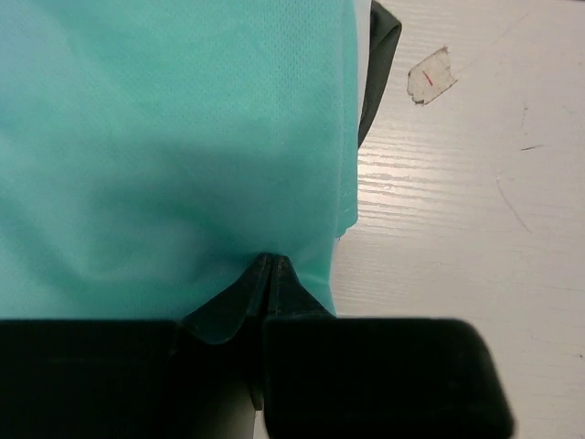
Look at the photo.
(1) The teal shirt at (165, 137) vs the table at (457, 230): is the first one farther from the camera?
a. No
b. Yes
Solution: a.
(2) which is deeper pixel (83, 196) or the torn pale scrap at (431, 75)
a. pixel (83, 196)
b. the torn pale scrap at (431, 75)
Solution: b.
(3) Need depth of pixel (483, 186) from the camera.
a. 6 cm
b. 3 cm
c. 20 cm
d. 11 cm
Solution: c.
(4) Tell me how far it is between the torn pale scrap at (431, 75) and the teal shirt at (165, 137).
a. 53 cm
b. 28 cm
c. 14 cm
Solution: c.
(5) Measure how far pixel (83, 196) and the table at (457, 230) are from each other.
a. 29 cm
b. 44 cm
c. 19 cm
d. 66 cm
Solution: c.
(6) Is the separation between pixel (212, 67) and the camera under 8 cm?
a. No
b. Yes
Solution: a.
